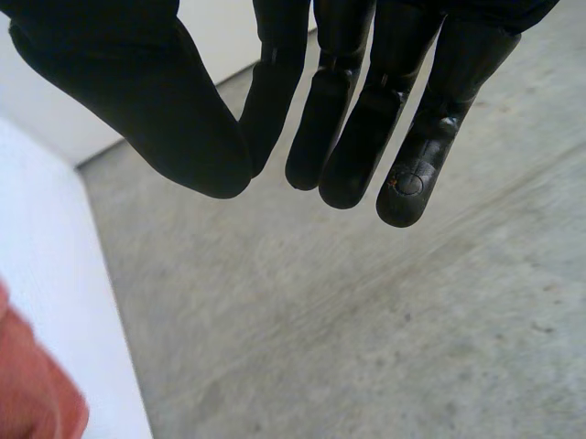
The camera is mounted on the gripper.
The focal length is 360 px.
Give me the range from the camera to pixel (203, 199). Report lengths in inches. 28.4in.
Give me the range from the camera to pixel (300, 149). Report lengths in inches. 5.8in.
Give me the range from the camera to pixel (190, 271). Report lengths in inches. 25.9in.
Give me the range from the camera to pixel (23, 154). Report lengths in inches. 25.6in.
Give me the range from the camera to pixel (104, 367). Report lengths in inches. 21.2in.
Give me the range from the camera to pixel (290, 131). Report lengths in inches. 29.3in.
